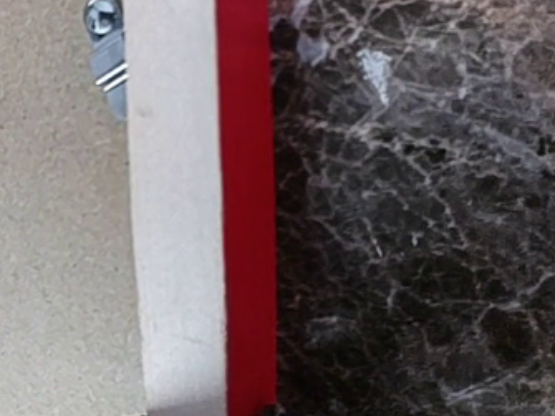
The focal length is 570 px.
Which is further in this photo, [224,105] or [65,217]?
[65,217]

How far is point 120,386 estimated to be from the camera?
0.107 m

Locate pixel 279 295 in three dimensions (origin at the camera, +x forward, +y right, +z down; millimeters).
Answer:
(100, 0, 16)

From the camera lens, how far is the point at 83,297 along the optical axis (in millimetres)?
107

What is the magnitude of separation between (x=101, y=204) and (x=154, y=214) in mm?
24

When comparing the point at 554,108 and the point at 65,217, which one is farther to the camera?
the point at 65,217

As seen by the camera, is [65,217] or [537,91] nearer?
[537,91]

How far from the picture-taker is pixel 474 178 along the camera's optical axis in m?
0.085

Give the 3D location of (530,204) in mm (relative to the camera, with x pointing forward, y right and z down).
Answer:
(82, 39, 0)

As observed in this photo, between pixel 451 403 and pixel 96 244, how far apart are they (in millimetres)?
71

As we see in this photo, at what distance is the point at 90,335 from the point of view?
0.352 feet

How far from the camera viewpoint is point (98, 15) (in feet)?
0.308

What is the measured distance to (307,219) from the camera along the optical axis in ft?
0.316

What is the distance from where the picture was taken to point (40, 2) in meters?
0.099

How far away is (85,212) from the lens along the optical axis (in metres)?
0.104

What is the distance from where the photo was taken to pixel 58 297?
0.109 metres

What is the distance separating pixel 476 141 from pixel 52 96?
3.06 inches

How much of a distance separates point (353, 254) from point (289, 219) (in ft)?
0.041

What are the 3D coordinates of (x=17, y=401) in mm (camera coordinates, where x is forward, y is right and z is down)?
(119, -60, 47)

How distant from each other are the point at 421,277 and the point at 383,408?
1.00 inches
